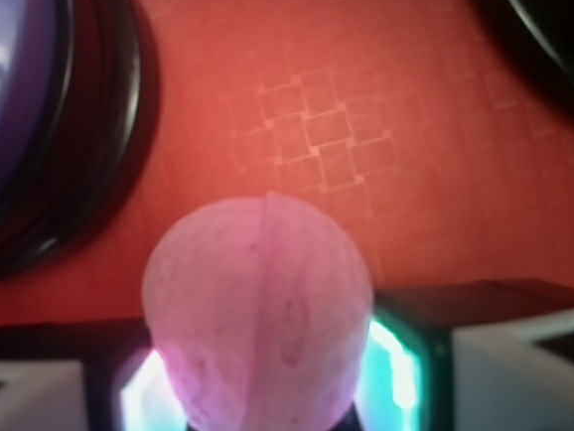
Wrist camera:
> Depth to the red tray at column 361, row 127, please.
7.4 cm
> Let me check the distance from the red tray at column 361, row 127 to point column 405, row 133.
1.0 cm
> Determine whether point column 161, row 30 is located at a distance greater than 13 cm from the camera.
no
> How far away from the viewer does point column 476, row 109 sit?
7.5 cm
